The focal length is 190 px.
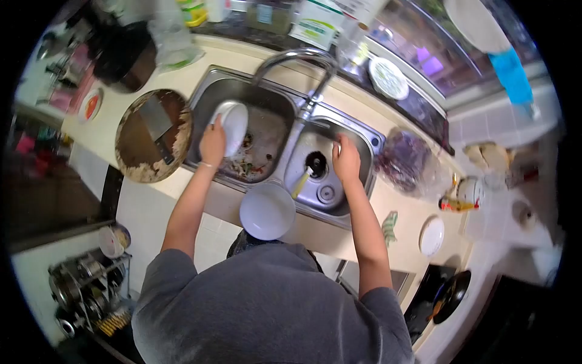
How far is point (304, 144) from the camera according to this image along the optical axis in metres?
0.787

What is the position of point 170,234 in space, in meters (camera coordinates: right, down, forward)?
(-0.238, 0.106, 0.326)

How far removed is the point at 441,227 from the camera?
67.8cm

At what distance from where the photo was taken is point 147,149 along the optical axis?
0.487 metres

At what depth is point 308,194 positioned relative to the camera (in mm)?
782

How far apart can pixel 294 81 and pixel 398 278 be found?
3.541ft

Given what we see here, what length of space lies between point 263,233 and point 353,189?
0.275 meters

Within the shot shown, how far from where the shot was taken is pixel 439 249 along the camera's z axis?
70.0cm

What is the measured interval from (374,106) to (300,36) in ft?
1.227

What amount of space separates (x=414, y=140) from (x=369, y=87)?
0.272 m

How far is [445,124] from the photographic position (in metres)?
0.590

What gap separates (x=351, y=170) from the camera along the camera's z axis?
1.483ft

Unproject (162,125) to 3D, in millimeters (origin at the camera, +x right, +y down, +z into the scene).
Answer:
(-400, -189, 494)

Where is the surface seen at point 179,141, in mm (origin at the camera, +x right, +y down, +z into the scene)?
(-331, -133, 508)

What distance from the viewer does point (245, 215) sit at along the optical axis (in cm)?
52.4

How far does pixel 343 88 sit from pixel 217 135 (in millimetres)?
477

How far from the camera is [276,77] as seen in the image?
594mm
